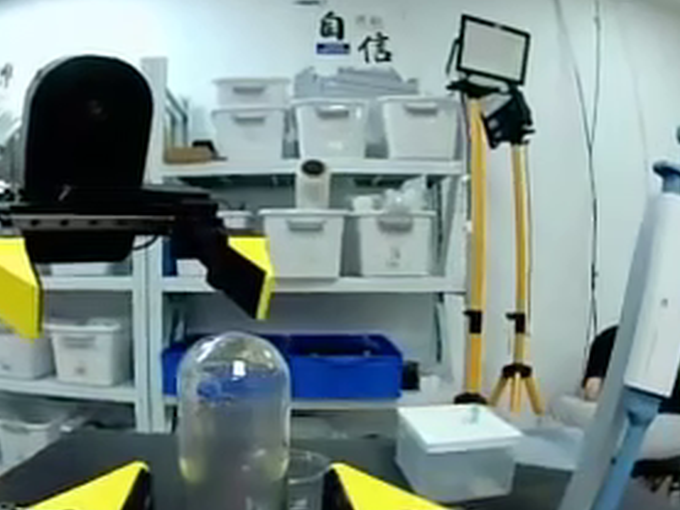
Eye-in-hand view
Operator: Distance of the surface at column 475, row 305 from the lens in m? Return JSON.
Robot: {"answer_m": 1.73}
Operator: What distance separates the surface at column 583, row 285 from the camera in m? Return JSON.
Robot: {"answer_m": 2.40}
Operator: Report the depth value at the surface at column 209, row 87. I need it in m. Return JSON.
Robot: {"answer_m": 2.34}
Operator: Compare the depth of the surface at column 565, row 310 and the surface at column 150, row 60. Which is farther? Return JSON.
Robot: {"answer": "surface at column 565, row 310"}
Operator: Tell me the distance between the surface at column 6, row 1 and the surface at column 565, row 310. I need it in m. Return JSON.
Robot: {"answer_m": 3.49}
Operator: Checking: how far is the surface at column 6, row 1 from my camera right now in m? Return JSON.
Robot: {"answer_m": 2.30}
